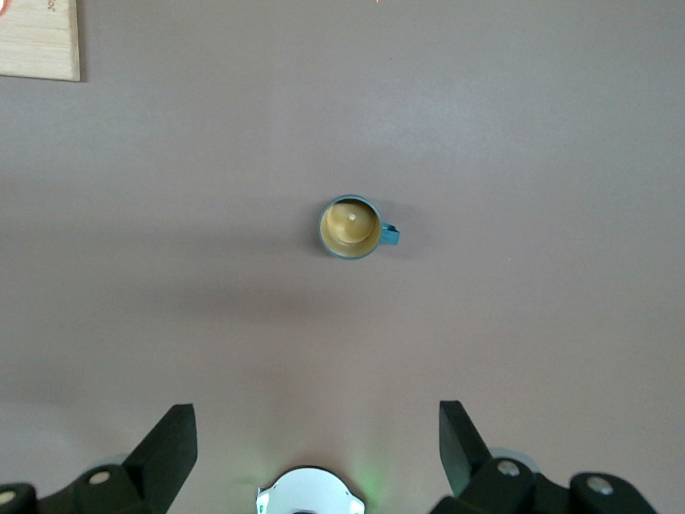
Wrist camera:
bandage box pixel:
not found
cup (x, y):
(351, 227)
